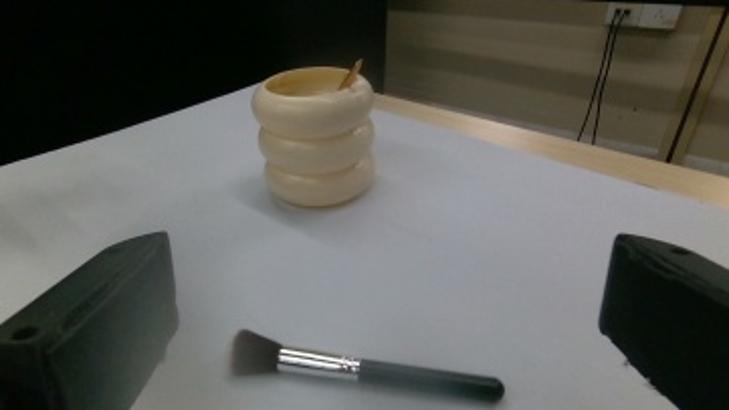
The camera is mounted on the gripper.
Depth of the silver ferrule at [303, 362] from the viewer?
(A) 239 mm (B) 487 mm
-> A
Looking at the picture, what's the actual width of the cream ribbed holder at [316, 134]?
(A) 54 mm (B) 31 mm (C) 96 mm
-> C
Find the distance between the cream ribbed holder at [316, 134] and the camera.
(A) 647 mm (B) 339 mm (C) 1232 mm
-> B
